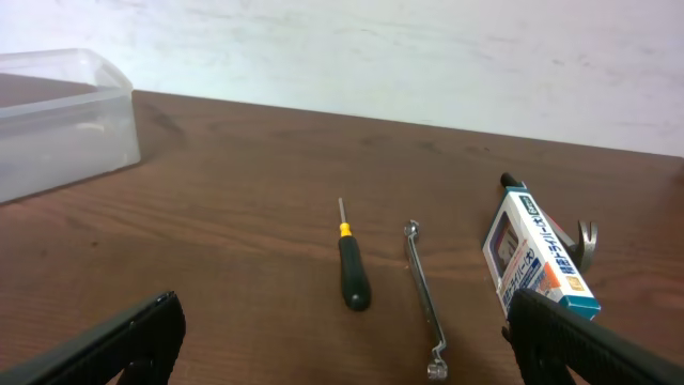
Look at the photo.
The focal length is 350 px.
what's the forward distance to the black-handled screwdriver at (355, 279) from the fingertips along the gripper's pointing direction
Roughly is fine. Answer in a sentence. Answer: Along the tool axis, the black-handled screwdriver at (355, 279) sits beyond the tool tip by 6 inches.
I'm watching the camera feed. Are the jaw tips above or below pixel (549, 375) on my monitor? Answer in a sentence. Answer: The jaw tips appear above pixel (549, 375) in the frame.
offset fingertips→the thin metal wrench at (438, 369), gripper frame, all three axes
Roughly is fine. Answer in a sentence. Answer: Using the gripper's own axes, the move from the fingertips to the thin metal wrench at (438, 369) is 3 inches to the right, 6 inches down and 4 inches forward.
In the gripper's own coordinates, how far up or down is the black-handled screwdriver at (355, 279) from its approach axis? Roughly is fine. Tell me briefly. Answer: It's 5 inches down.
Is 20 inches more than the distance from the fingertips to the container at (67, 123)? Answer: yes
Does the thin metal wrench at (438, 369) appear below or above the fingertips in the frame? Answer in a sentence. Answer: In the frame, the thin metal wrench at (438, 369) is below the fingertips.
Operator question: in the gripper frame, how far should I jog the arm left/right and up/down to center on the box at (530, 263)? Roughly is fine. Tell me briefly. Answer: Shift 6 inches to the right and 4 inches down.
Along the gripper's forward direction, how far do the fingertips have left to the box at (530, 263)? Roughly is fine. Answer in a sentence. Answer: The forward offset of the box at (530, 263) from the gripper's fingertips along the gripper's pointing direction is 6 inches.
